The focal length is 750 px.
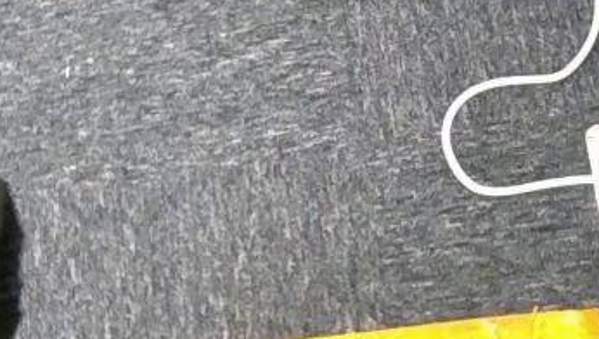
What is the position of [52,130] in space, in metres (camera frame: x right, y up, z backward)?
(-0.225, 0.038, -0.724)

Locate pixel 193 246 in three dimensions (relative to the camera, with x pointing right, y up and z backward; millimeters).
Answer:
(-89, -64, -673)

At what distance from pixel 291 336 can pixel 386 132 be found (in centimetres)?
18.6

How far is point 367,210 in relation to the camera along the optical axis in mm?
632

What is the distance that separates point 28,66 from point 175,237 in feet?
0.741

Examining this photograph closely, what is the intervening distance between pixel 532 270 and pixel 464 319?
0.066 metres

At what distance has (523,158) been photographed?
599mm

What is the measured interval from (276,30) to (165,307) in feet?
0.847

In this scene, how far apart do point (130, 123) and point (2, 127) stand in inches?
5.12

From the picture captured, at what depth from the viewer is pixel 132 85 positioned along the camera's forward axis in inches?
27.82

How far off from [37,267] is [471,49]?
16.97 inches

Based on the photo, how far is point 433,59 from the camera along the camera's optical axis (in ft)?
2.059

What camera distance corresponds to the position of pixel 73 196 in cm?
71.1

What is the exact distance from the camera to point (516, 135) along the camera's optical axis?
0.602 m

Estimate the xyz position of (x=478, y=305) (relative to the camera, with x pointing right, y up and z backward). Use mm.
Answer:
(144, -108, -599)

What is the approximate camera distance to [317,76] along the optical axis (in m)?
0.656

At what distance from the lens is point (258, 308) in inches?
25.61

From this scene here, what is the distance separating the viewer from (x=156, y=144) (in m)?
0.693
